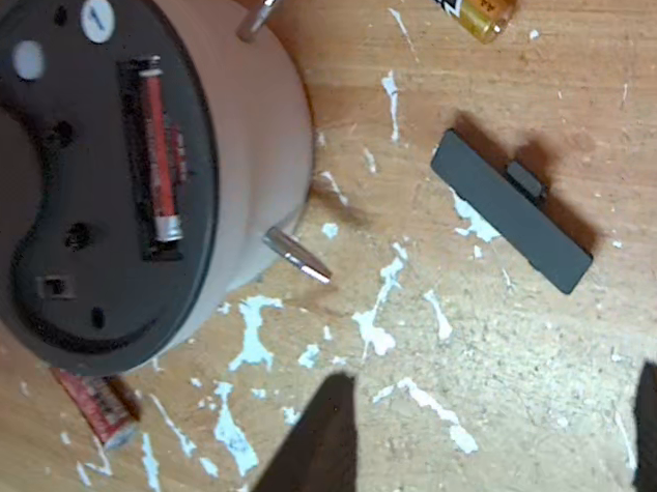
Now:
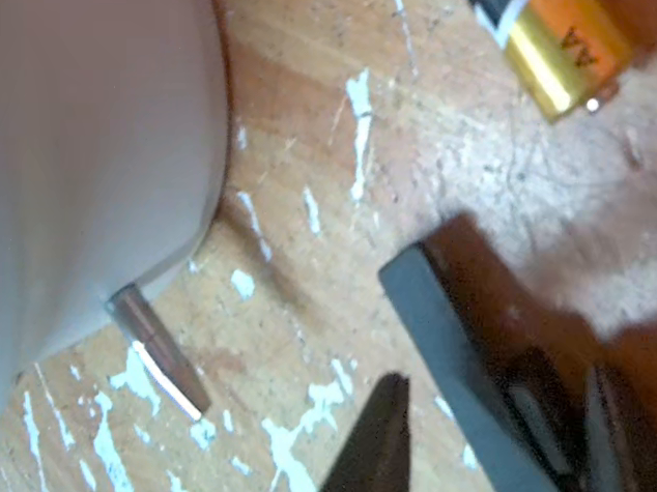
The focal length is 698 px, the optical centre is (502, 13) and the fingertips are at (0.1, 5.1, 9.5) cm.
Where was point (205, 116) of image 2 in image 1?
[303, 129]
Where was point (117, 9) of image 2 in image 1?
[261, 72]
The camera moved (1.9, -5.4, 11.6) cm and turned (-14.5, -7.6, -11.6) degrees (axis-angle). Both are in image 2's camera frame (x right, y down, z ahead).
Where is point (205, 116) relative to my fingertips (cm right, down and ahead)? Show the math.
Match in image 1: (303, 129)
Lens distortion: small
Corrected for the turn = (303, 129) rotated by (14.5, 7.6, 11.6) degrees = (399, -81)
Shift in y = -81 - 116 = -197 px
Pixels from centre = -81 - 13 = -94 px
Depth = (focal length * move down - pixels from centre * move ahead) / shift = (698 * (-5.4) - (-94) * 11.6) / (-197) = (-3769.2 - (-1090.4)) / (-197) = -2678.8 / (-197) = 13.6 cm
Right of the camera = (x - centre x) * depth / focal length = (205 - 502) * 13.6 / 698 = -5.8 cm
Down from the camera = (y - centre y) * depth / focal length = (116 - 13) * 13.6 / 698 = 2.0 cm
Offset = (right, down, depth) - fingertips = (-5.8, 2.0, 13.6) - (0.1, 5.1, 9.5) = (-5.9, -3.1, 4.1) cm
Between the fingers? no
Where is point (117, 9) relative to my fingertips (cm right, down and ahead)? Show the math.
Match in image 1: (261, 72)
Lens distortion: small
Corrected for the turn = (261, 72) rotated by (14.5, 7.6, 11.6) degrees = (368, -144)
Shift in x = 368 - 117 = 251 px
Pixels from centre = 368 - 502 = -134 px
Depth = (focal length * move right - pixels from centre * move ahead) / shift = (698 * 1.9 - (-134) * 11.6) / 251 = (1326.2 - (-1554.4)) / 251 = 2880.6 / 251 = 11.5 cm
Right of the camera = (x - centre x) * depth / focal length = (117 - 502) * 11.5 / 698 = -6.3 cm
Down from the camera = (y - centre y) * depth / focal length = (9 - 13) * 11.5 / 698 = -0.1 cm
Offset = (right, down, depth) - fingertips = (-6.3, -0.1, 11.5) - (0.1, 5.1, 9.5) = (-6.4, -5.2, 2.0) cm
Between the fingers? no
